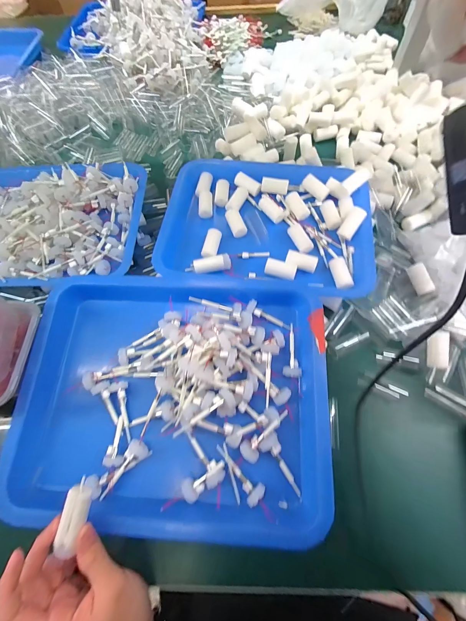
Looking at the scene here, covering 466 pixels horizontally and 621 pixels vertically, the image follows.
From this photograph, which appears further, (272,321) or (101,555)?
(272,321)

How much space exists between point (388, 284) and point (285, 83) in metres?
0.485

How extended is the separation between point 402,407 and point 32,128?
0.763m

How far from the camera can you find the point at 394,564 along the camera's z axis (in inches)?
10.08

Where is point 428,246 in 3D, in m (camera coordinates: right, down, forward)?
(0.271, -0.088, 0.380)

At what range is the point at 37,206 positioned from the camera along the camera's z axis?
0.379 meters

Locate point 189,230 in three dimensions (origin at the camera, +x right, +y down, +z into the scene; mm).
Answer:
(-63, -115, 394)

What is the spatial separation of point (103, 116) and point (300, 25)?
0.563m

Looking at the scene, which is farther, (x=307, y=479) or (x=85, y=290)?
(x=85, y=290)

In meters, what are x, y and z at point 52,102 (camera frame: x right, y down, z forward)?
(-0.339, -0.391, 0.515)

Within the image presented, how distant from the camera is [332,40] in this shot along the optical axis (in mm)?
594

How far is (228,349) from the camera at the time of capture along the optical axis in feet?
0.953

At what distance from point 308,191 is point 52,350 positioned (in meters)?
0.414

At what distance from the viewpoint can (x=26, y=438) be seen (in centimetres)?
28.9

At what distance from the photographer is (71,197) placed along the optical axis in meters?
0.399

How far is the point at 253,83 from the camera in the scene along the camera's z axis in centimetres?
53.7

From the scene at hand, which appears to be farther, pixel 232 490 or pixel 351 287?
pixel 351 287

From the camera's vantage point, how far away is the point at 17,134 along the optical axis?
1.705 feet

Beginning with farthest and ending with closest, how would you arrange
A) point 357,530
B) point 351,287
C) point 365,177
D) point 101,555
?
1. point 365,177
2. point 351,287
3. point 357,530
4. point 101,555

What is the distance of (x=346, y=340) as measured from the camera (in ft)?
1.112

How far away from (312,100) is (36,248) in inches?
20.45

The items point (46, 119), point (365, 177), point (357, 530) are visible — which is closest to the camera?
point (357, 530)

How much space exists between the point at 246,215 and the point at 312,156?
0.475 ft
